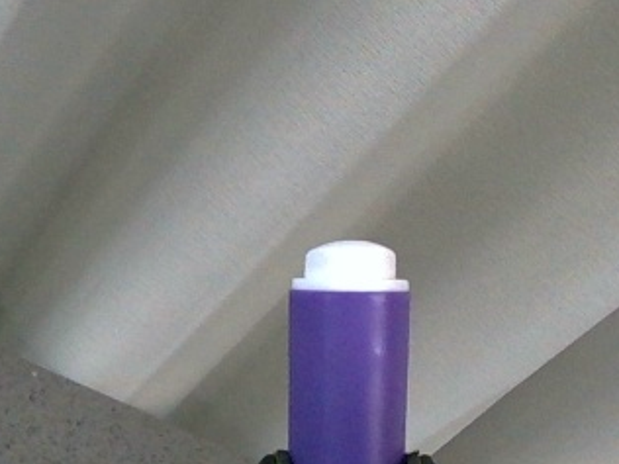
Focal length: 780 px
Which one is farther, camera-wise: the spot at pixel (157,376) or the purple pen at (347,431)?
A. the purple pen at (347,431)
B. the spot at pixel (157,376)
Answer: B
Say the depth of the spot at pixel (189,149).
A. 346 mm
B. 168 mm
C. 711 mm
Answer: A
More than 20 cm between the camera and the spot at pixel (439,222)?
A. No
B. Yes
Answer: B
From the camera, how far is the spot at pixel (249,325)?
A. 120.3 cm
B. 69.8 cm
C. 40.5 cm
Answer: C
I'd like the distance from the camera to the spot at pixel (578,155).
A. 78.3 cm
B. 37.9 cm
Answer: B
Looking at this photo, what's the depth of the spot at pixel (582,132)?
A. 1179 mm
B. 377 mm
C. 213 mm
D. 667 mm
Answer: B
